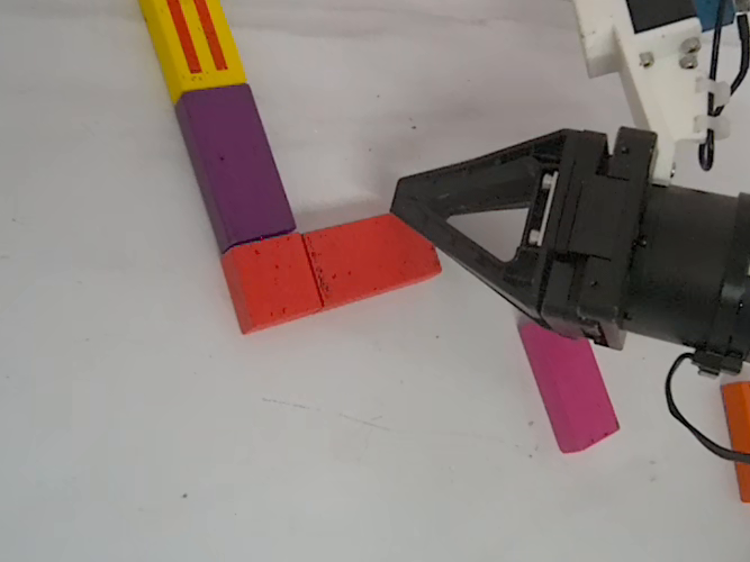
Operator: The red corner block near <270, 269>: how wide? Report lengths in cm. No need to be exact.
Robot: 3cm.
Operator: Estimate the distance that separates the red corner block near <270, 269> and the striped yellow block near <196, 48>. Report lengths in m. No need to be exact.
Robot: 0.09m.
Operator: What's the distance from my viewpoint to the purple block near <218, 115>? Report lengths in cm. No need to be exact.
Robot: 30cm.
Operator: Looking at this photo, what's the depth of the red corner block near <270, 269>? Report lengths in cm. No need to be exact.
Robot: 29cm.
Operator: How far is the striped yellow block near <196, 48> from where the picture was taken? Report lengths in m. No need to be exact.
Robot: 0.30m.
